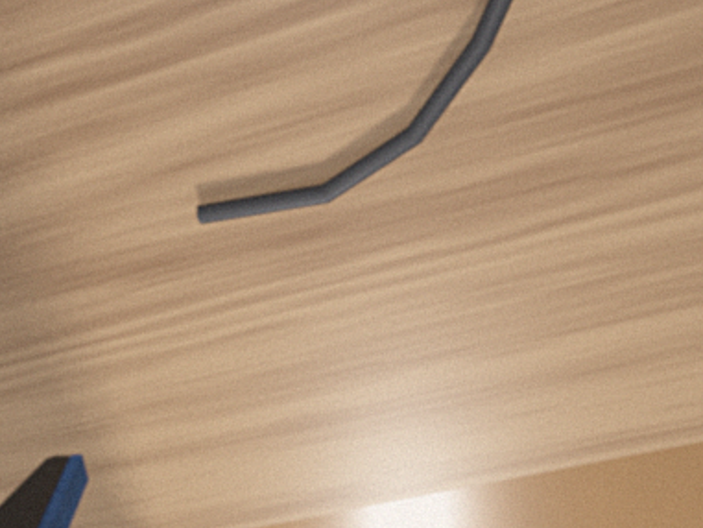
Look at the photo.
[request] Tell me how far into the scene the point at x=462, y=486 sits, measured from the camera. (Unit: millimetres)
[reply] ~285 mm
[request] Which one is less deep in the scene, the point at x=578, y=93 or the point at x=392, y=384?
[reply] the point at x=578, y=93
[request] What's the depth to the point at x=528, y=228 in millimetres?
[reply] ~230 mm
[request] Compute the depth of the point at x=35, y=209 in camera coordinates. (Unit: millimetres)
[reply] ~233 mm
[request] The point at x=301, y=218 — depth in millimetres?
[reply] ~231 mm
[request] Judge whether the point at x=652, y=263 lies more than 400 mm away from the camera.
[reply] no
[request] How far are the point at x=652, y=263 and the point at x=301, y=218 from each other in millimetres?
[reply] ~105 mm
